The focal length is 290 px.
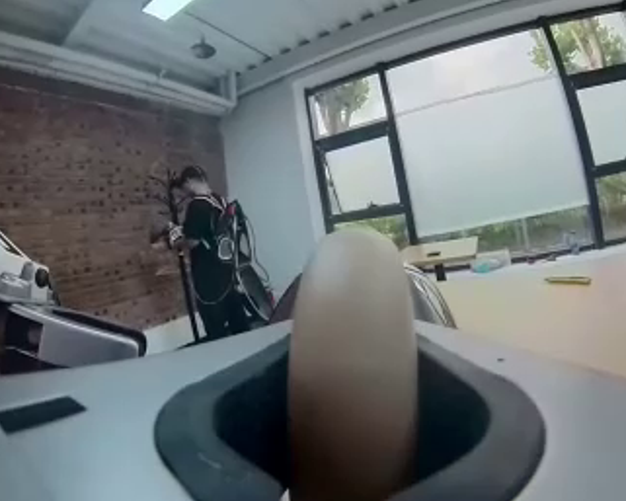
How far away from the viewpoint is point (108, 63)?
6.103 ft

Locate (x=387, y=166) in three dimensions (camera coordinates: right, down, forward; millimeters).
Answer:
(731, -815, 2758)

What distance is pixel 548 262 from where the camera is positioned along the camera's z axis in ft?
6.90

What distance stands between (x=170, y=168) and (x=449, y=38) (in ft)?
10.00

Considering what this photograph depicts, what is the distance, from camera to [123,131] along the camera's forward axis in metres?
2.36

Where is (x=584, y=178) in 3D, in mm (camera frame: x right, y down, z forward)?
(2323, -491, 1863)

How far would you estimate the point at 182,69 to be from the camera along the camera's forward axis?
8.729 feet

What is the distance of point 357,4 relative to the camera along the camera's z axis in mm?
1941

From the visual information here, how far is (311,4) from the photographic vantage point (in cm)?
191.2

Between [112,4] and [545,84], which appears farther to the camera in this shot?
[545,84]

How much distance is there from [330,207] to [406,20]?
2.03 metres

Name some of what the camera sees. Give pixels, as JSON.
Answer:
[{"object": "tan bar", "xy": [350, 385]}]

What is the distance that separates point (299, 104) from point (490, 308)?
9.145 feet

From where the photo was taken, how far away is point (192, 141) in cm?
299.4

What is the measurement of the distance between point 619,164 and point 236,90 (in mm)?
3967

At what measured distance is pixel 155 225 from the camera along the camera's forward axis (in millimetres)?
2669

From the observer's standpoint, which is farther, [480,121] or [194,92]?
[194,92]

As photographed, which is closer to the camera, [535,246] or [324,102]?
[535,246]
